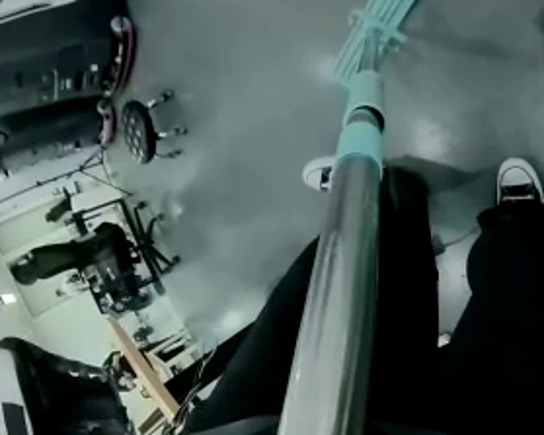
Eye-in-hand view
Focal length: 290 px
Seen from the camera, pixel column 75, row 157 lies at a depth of 2.566 metres.
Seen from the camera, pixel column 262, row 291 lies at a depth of 1.577 metres.
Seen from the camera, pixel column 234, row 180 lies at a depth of 1.394 metres.
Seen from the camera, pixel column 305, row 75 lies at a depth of 0.919 metres.
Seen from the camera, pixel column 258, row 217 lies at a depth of 1.356 metres.
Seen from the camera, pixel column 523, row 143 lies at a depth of 0.521 metres.
